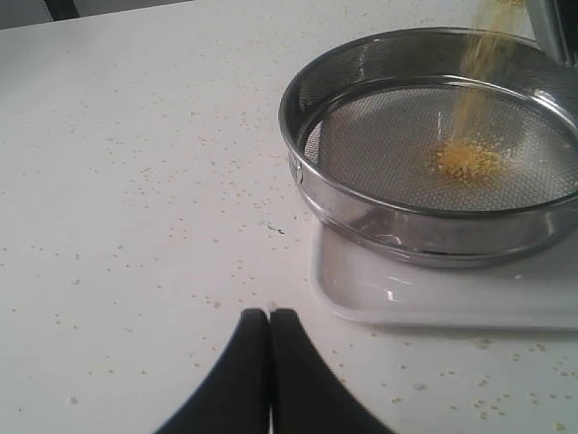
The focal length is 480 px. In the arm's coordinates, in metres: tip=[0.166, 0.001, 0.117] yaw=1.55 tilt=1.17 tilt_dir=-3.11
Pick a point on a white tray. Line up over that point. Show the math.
White tray: at (531, 293)
Where the gripper would land: below the picture
Offset right in the picture ≈ 0.130 m
Offset up in the picture ≈ 0.098 m
Picture right, in the arm's axes = (cos(yaw), sin(yaw)) = (cos(1.55), sin(1.55)) = (0.021, 1.000)
Picture up, in the arm's axes = (-sin(yaw), cos(yaw)) = (-1.000, 0.021)
Move = offset right * picture right + offset up * picture up = 0.130 * (0.021, 1.000) + 0.098 * (-1.000, 0.021) = (-0.095, 0.132) m
Target = tip + move = (0.166, 0.001) + (-0.095, 0.132) = (0.071, 0.133) m
Distance to move = sqrt((-0.095)^2 + 0.132^2) = 0.163 m
Lined up before moving (within 0.02 m)? 0.163 >= 0.02, so no
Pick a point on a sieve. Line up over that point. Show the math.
Sieve: at (366, 112)
Where the gripper would land: below the picture
Offset right in the picture ≈ 0.068 m
Offset up in the picture ≈ 0.263 m
Picture right, in the arm's axes = (cos(yaw), sin(yaw)) = (cos(1.55), sin(1.55)) = (0.021, 1.000)
Picture up, in the arm's axes = (-sin(yaw), cos(yaw)) = (-1.000, 0.021)
Move = offset right * picture right + offset up * picture up = 0.068 * (0.021, 1.000) + 0.263 * (-1.000, 0.021) = (-0.262, 0.074) m
Target = tip + move = (0.166, 0.001) + (-0.262, 0.074) = (-0.096, 0.075) m
Distance to move = sqrt((-0.262)^2 + 0.074^2) = 0.272 m
Lined up before moving (within 0.02 m)? 0.272 >= 0.02, so no
